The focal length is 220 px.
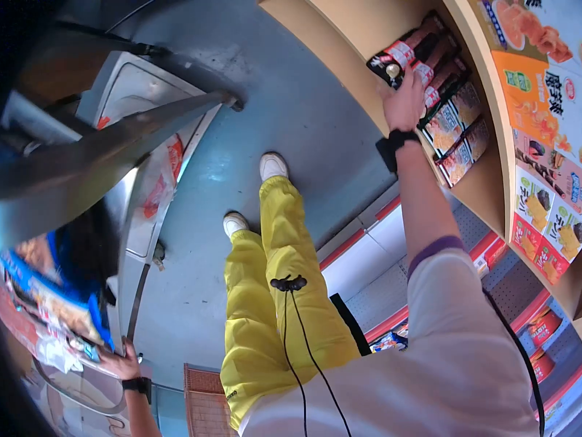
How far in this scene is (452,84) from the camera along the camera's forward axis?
0.403 m

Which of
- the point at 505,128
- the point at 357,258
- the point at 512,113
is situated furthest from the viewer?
the point at 357,258

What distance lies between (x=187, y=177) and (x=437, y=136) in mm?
912

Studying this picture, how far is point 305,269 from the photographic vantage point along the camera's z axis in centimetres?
52.3

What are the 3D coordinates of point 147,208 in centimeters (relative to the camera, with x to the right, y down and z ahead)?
(-50.7, -3.6, 66.3)

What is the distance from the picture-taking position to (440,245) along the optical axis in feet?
0.761

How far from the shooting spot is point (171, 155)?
0.581m

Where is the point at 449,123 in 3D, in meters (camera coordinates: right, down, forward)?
(0.426, -0.271, 0.463)

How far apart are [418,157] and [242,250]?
76.1cm

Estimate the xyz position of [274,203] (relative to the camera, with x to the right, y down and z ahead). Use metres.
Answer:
(-0.057, -0.052, 0.788)

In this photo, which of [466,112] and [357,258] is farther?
[357,258]

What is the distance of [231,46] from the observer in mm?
598

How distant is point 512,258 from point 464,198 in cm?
57.4

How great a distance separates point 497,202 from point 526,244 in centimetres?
20.8

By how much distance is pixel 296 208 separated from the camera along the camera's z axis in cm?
76.2

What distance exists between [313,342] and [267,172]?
2.002ft

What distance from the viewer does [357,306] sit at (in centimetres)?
118.2

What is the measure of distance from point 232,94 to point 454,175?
75.5 cm

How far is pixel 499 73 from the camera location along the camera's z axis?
0.421 ft

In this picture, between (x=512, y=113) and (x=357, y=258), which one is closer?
(x=512, y=113)

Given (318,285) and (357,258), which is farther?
(357,258)

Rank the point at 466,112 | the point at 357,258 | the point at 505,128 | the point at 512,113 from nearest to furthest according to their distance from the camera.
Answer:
the point at 512,113, the point at 505,128, the point at 466,112, the point at 357,258

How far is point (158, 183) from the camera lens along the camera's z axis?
644mm
